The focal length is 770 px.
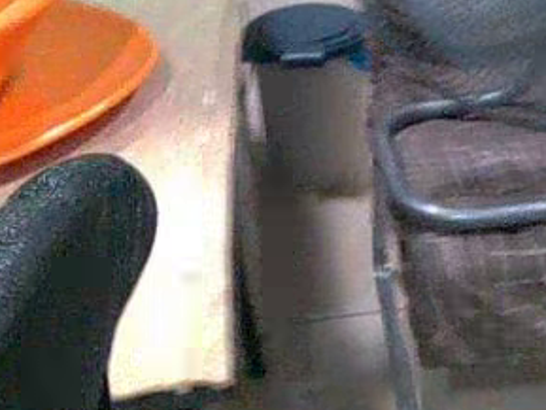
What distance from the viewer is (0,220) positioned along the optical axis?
7.9cm

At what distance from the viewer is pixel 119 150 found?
1.008 feet

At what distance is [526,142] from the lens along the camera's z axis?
723 millimetres

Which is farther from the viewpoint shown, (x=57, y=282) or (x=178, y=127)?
(x=178, y=127)

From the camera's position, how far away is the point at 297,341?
1.07 m

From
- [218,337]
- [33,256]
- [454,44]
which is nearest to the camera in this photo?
[33,256]

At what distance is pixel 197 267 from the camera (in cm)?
24.2

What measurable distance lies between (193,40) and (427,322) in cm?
37.3

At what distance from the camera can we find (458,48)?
0.71 metres

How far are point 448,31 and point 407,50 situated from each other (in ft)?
0.26

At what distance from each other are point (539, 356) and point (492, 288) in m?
0.09

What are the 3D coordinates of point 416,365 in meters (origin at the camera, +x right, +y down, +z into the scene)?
(0.142, 0.159, 0.770)

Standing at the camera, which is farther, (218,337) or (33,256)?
(218,337)

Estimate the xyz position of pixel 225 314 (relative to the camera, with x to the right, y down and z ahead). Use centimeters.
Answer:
(-1.3, 3.1, 22.4)

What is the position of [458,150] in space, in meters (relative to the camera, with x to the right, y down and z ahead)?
(0.178, -0.053, 0.733)

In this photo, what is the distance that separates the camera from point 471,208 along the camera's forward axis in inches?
25.55

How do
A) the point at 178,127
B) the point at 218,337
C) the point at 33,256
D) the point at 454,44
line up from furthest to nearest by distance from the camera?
the point at 454,44 → the point at 178,127 → the point at 218,337 → the point at 33,256

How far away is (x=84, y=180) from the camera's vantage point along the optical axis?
0.291 ft

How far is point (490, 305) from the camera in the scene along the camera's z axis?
627 mm

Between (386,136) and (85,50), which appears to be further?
(386,136)

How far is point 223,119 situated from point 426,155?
443 mm

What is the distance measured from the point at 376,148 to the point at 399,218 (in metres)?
0.11
